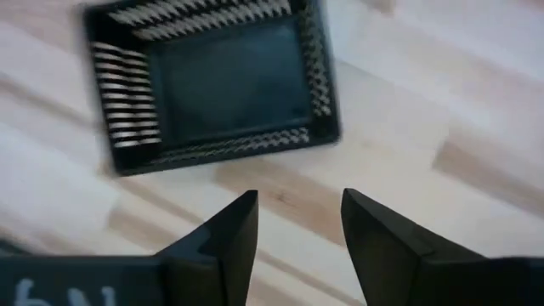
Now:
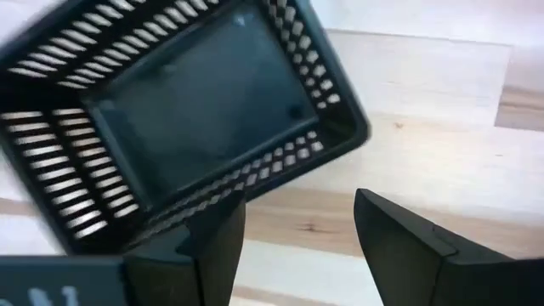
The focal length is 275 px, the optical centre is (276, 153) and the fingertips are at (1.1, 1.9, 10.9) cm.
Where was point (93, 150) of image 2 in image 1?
[142, 88]
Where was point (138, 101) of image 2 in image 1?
[183, 64]
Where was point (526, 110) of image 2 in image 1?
[455, 161]
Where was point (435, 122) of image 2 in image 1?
[388, 149]
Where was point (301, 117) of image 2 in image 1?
[299, 114]
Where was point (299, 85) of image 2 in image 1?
[306, 92]
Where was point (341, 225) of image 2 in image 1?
[302, 203]
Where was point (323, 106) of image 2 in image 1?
[317, 112]
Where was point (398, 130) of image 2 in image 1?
[360, 146]
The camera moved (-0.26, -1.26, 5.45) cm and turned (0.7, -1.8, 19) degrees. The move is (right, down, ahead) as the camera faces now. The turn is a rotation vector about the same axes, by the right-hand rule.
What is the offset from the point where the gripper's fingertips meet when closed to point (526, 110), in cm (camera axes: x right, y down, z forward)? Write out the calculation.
Match in image 1: (455, 161)
Lens distortion: small
With the camera's turn undone = (455, 161) rotated by (-0.7, 1.8, -19) degrees = (460, 103)
Shift in x = 460 - 526 = -66 px
Pixels from centre = 460 - 276 = 184 px
Depth = (focal length × move right - pixels from centre × move ahead) / shift = (275 × (-0.26) - 184 × 5.45) / (-66) = (-71.5 - 1002.8) / (-66) = -1074.3 / (-66) = 16.3 cm
Right of the camera ≈ 15.0 cm
Down from the camera ≈ -2.6 cm
Offset = (right, down, depth) - fingertips = (15.0, -2.6, 16.3) - (1.1, 1.9, 10.9) = (13.9, -4.5, 5.4) cm
Between the fingers? no
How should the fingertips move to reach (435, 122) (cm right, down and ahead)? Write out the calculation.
Match in image 1: (388, 149)
Lens distortion: small
With the camera's turn undone = (388, 149) rotated by (-0.7, 1.8, -19) degrees = (391, 114)
Shift in x = 391 - 435 = -44 px
Pixels from centre = 391 - 276 = 115 px
Depth = (focal length × move right - pixels from centre × move ahead) / shift = (275 × (-0.26) - 115 × 5.45) / (-44) = (-71.5 - 626.75) / (-44) = -698.25 / (-44) = 15.9 cm
Right of the camera = (x - centre x) × depth / focal length = (435 - 276) × 15.9 / 275 = 9.2 cm
Down from the camera = (y - centre y) × depth / focal length = (122 - 153) × 15.9 / 275 = -1.8 cm
Offset = (right, down, depth) - fingertips = (9.2, -1.8, 15.9) - (1.1, 1.9, 10.9) = (8.1, -3.7, 5.0) cm
Between the fingers? no
